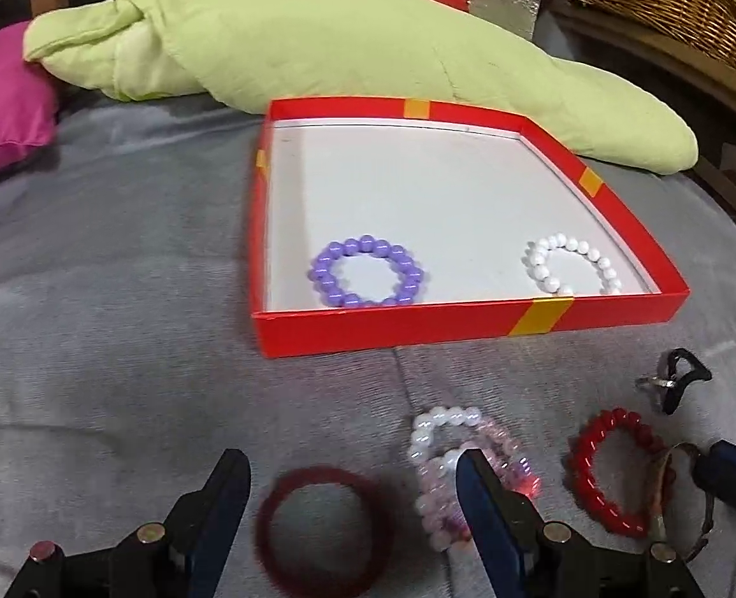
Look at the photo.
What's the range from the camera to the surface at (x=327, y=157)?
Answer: 29.8 centimeters.
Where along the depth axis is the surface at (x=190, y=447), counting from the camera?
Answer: 13.5 centimeters.
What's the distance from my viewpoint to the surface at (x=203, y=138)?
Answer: 34.4 centimeters.
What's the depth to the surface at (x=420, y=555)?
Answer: 11.6 centimeters.
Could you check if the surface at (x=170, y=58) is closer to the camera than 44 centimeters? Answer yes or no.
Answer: Yes.
